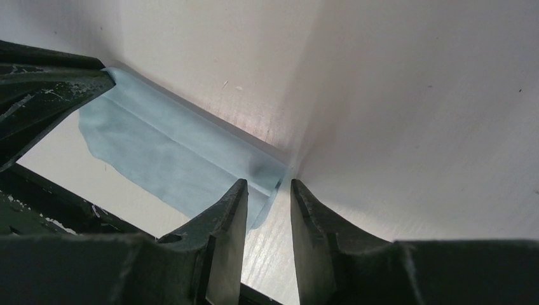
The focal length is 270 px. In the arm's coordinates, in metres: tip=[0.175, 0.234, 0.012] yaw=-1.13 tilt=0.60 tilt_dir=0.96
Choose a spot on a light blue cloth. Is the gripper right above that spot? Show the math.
Light blue cloth: pixel (165, 147)
Where the gripper would land: (272, 178)
Error right in the picture: about -0.071 m
Error up in the picture: about 0.010 m
Picture right, in the arm's axes = (cos(yaw), sin(yaw)) = (cos(-1.13), sin(-1.13)) = (0.427, -0.904)
Picture up, in the arm's axes = (-sin(yaw), cos(yaw)) = (0.904, 0.427)
Move = error right * picture right + error up * picture up = -0.071 * (0.427, -0.904) + 0.010 * (0.904, 0.427) = (-0.021, 0.068) m
Goal = tip + move = (0.175, 0.234) + (-0.021, 0.068) = (0.154, 0.302) m
Length of the move = sqrt((-0.021)^2 + 0.068^2) = 0.071 m
Lined up (within 0.02 m)? 0.071 >= 0.02, so no
